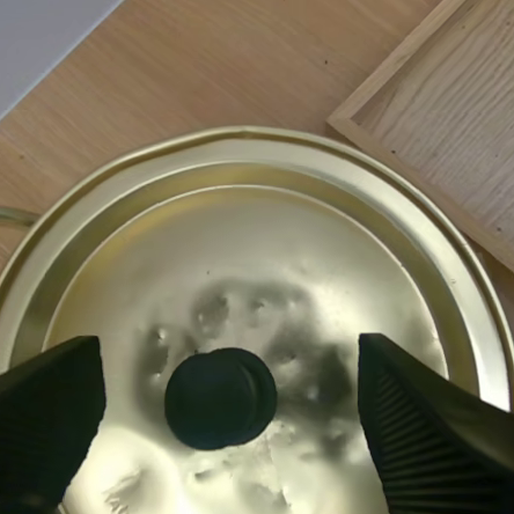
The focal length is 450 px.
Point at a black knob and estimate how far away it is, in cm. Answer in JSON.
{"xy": [220, 398], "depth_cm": 11.0}
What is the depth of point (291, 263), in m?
0.144
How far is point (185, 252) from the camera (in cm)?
14.9
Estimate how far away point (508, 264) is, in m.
0.183
